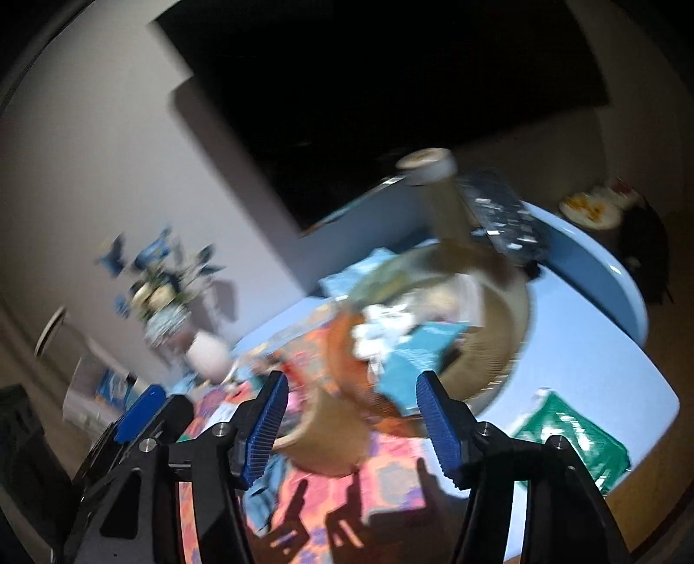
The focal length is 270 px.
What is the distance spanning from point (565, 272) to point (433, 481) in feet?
1.087

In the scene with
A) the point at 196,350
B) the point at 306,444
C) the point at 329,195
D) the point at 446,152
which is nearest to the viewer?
the point at 306,444

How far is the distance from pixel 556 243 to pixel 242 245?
571 millimetres

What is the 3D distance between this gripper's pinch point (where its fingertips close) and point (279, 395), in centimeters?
3.8

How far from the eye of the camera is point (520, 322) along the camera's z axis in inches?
9.60

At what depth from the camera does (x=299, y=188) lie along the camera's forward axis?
1.271 feet

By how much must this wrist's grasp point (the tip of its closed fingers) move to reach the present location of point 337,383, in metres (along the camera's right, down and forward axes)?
(-0.017, 0.054, 0.182)

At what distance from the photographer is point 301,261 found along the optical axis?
0.572 metres

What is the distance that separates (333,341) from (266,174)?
10.83 inches

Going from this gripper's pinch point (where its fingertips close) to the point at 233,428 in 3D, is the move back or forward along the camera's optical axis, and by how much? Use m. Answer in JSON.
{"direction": "back", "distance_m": 0.054}

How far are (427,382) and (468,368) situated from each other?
0.228 metres

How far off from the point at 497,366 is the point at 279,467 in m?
0.311

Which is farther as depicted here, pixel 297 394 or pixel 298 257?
pixel 298 257

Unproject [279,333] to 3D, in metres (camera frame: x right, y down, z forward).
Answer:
(-0.155, 0.056, 0.565)

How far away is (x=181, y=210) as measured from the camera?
0.444 m

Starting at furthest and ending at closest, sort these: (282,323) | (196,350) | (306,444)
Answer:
(282,323), (196,350), (306,444)

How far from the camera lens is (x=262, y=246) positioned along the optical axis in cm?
53.3

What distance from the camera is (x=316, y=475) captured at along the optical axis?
0.290 metres

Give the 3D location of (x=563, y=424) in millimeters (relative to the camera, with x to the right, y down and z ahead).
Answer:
(208, 114, 181)

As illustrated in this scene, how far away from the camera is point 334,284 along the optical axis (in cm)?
45.1

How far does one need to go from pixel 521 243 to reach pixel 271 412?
36.3 cm

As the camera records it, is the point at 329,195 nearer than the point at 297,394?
No

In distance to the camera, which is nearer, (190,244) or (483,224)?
(483,224)

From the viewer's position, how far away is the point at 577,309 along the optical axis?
259 millimetres

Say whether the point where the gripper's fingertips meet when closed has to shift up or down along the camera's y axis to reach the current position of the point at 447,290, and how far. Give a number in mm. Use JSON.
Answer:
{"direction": "up", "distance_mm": 61}

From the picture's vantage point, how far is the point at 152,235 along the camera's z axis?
0.451 m

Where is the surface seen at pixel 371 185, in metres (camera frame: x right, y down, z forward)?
(0.034, -0.199, 0.404)
